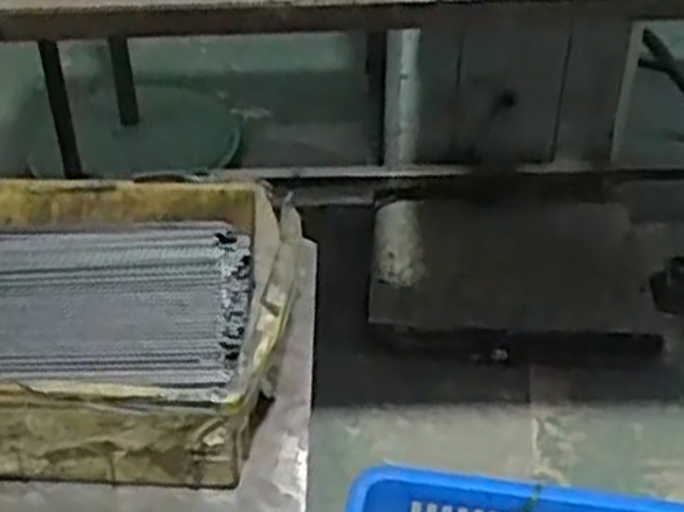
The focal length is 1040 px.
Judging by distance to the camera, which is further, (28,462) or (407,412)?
(407,412)

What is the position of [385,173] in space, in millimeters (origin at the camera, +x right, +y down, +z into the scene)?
(71, -136, 1714)

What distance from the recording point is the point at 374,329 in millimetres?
1552

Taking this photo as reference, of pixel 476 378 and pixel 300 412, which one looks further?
pixel 476 378

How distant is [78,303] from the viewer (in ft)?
1.87

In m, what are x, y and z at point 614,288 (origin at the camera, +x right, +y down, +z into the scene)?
(0.441, 0.053, 1.715)

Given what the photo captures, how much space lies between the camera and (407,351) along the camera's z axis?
1.56 meters

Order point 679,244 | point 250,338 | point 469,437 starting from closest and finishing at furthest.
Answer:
point 250,338 < point 469,437 < point 679,244

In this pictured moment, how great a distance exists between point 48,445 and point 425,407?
1.06 metres

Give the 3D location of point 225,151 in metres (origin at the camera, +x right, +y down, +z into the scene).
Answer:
(-0.242, -0.218, 2.152)

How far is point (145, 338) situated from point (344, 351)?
104.4 cm

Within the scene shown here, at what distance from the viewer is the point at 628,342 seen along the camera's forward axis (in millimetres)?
1549

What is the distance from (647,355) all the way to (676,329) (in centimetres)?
7.6

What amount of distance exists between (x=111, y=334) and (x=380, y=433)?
3.219 feet

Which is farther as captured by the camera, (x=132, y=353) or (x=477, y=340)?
(x=477, y=340)

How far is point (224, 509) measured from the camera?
524mm

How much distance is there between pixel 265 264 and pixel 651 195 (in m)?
1.28

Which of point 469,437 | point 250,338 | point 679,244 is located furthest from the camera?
point 679,244

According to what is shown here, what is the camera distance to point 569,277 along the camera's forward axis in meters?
1.72

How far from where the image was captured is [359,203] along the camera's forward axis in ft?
5.91

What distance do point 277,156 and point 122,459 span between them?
1.65 meters

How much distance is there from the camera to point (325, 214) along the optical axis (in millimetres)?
1861

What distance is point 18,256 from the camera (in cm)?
59.4
